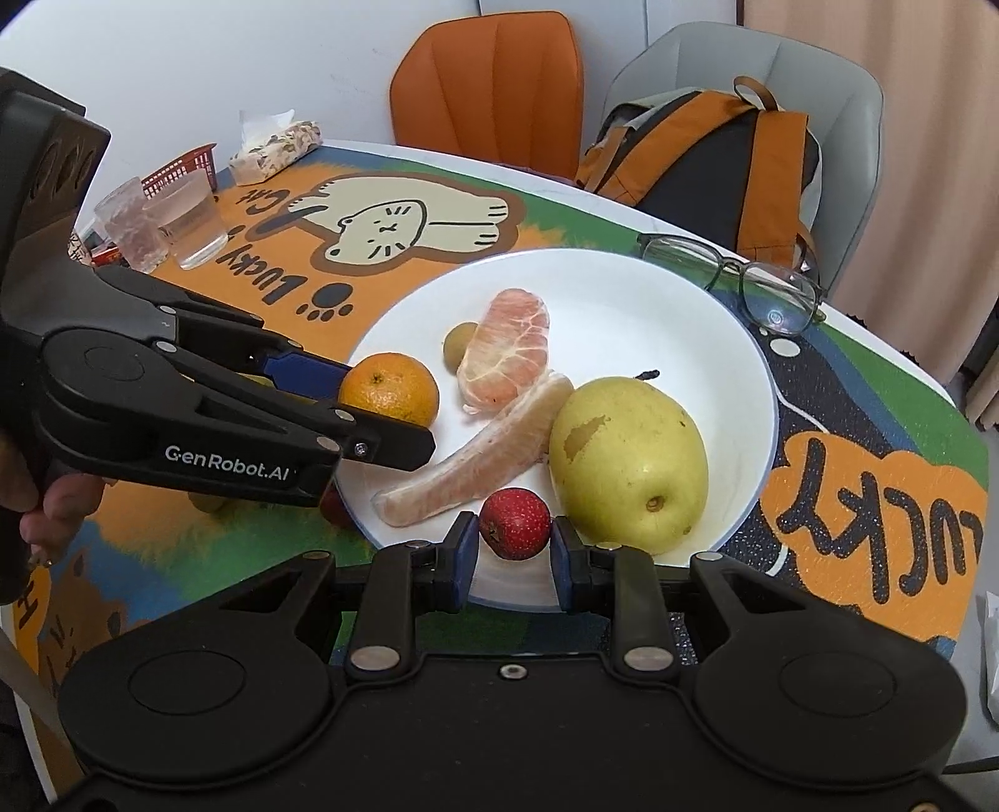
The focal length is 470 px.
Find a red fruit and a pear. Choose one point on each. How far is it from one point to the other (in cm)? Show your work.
Red fruit: at (514, 524), depth: about 14.1 cm
Pear: at (627, 455), depth: about 14.5 cm
Gap across the image: about 4.2 cm
Depth gap = 14.5 - 14.1 = 0.4 cm
Distance = sqrt(gap across the image^2 + depth gap^2) = sqrt(4.2^2 + 0.4^2) = 4.2 cm
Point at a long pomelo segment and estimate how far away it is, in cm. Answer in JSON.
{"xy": [474, 462], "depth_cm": 18.0}
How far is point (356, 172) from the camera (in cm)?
51.7
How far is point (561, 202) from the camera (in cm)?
38.8
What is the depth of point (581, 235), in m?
0.35
